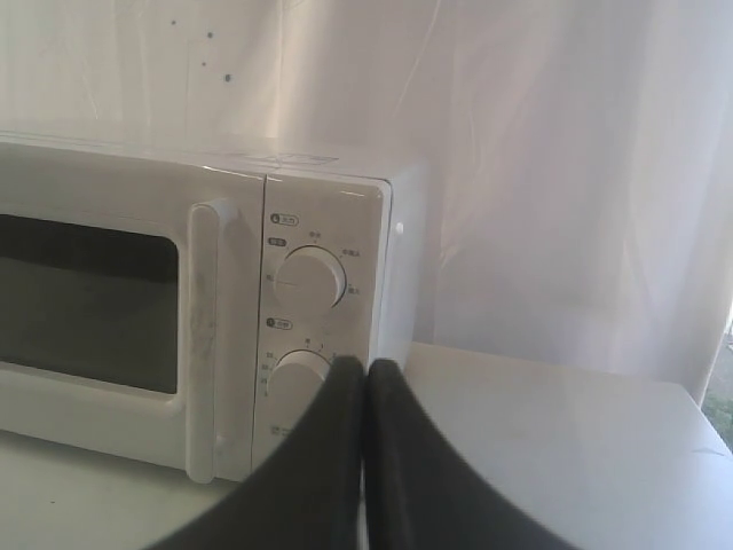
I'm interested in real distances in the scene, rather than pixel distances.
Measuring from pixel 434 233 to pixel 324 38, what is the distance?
0.299 metres

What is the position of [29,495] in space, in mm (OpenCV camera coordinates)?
(-246, 179, 418)

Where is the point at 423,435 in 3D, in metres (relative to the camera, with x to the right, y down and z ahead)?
(0.009, 0.028, 0.086)

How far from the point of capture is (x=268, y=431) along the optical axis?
0.407 metres

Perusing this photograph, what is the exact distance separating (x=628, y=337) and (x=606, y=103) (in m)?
0.305

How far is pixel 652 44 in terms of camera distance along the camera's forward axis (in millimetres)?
677

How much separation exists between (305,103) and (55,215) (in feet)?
1.411

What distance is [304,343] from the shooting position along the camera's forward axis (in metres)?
0.387

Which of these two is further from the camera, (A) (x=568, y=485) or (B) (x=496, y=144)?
(B) (x=496, y=144)

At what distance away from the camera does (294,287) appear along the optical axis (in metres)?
0.368

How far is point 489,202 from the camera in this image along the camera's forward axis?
754mm

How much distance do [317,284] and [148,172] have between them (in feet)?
0.467

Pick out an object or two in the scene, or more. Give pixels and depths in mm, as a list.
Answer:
- white curtain (550, 149): 726 mm

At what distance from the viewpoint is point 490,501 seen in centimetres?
7.0

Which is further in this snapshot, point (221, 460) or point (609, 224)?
point (609, 224)

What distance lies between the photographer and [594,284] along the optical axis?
749mm

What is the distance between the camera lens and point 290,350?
39.0 cm

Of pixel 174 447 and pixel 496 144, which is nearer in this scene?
pixel 174 447
